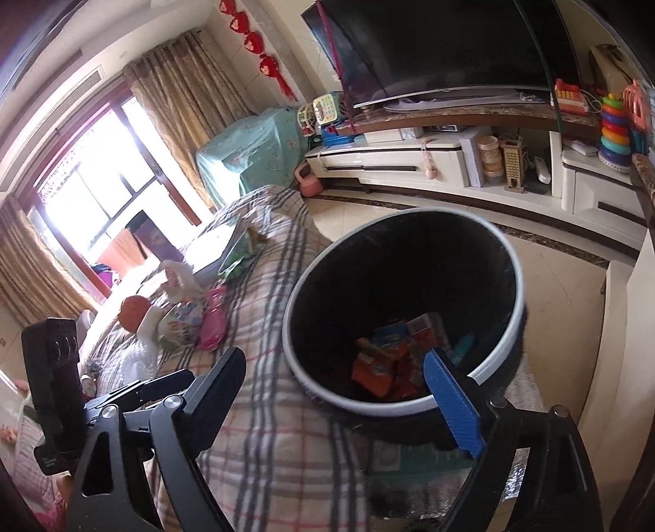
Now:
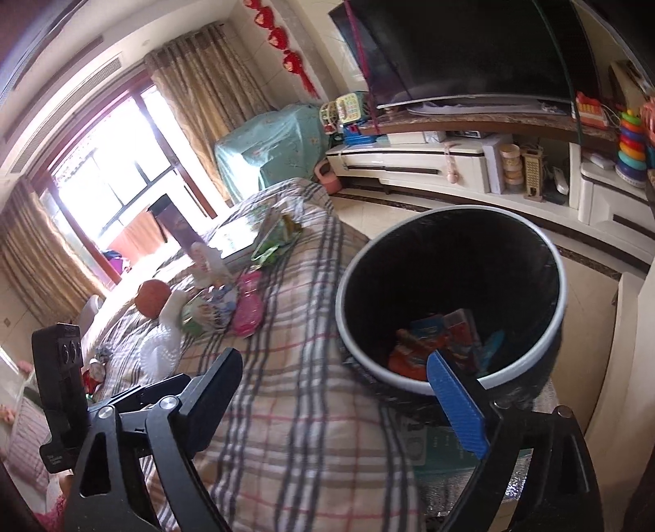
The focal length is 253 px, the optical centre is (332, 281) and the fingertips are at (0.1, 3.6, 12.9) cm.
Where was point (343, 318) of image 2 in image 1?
[288, 333]
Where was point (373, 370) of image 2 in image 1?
[309, 387]
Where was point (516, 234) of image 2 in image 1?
[476, 236]
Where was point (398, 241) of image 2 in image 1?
[353, 249]
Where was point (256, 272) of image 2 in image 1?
[222, 286]
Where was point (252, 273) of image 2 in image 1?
[219, 288]
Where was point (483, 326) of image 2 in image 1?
[452, 330]
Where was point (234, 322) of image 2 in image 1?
[201, 337]
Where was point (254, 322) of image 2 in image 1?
[218, 337]
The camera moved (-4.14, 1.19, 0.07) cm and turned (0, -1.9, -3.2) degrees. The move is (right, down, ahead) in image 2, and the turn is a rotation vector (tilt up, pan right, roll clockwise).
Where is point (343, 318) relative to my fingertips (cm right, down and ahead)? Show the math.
Same point in image 1: (288, 333)
Lens distortion: small
Corrected for the turn = (288, 333) rotated by (0, 1.9, 3.2) degrees = (294, 330)
Disparity in x = 294 - 343 = -49 px
Pixels from centre = 294 - 332 = -38 px
Depth = (focal length * move right - pixels from centre * move ahead) / disparity = (253 * (-4.14) - (-38) * 0.07) / (-49) = (-1047.42 - (-2.66)) / (-49) = -1044.76 / (-49) = 21.3 cm
Right of the camera = (x - centre x) * depth / focal length = (343 - 332) * 21.3 / 253 = 0.9 cm
Down from the camera = (y - centre y) * depth / focal length = (318 - 281) * 21.3 / 253 = 3.1 cm
From the fingertips = (right, down, depth) - fingertips = (0.9, 3.1, 21.3) - (0.1, 3.6, 12.9) = (0.8, -0.5, 8.4) cm
Between the fingers? no
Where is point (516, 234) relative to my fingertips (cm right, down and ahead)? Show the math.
Same point in image 1: (476, 236)
Lens distortion: too large to triangulate
Estimated depth: about 20.0 cm
Right of the camera: about 18.4 cm
Down from the camera: about -4.6 cm
From the fingertips = (right, down, depth) - fingertips = (18.4, -4.6, 20.0) - (0.1, 3.6, 12.9) = (18.3, -8.2, 7.1) cm
Between the fingers? no
